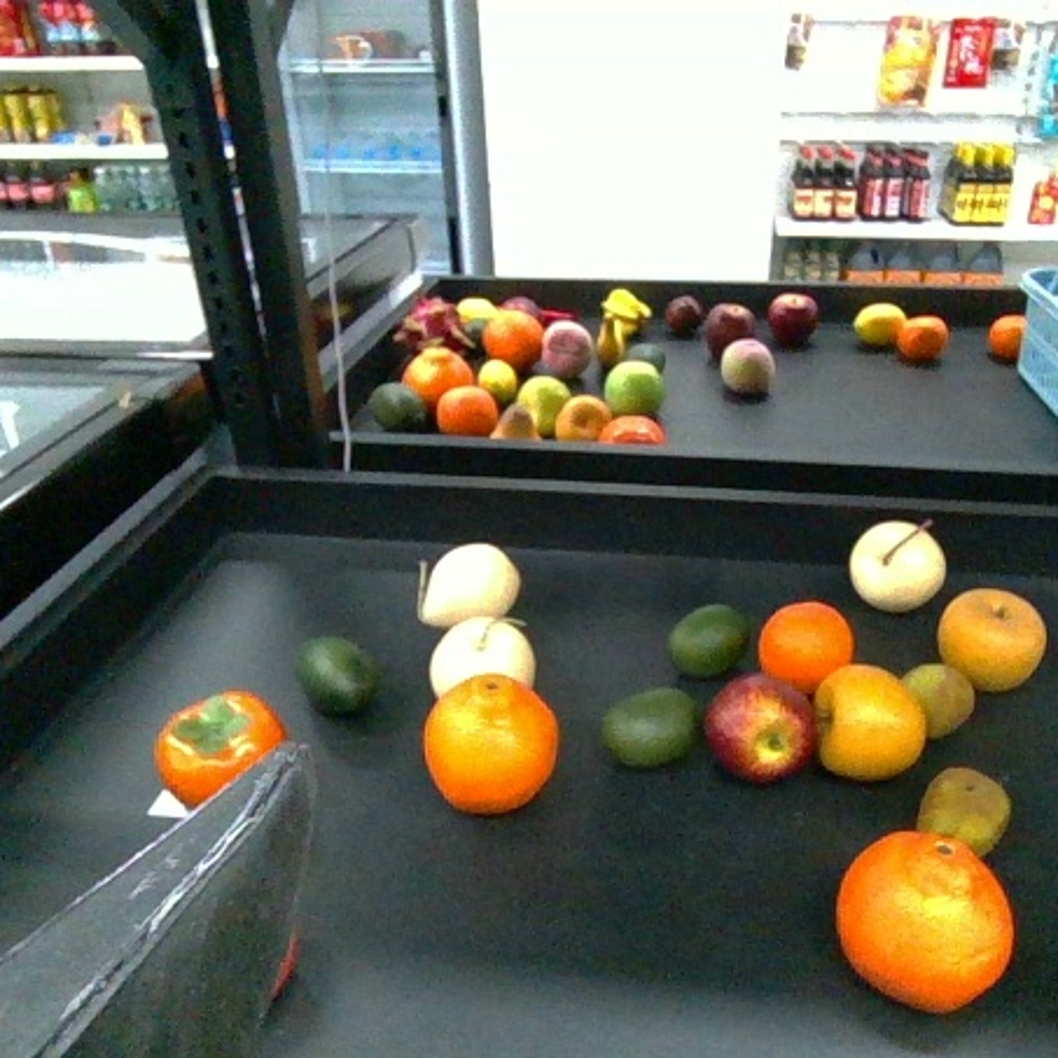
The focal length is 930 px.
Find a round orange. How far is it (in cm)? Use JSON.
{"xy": [928, 919], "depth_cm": 50.4}
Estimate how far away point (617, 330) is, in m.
1.620
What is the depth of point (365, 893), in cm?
61.6
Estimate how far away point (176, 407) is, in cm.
104.1
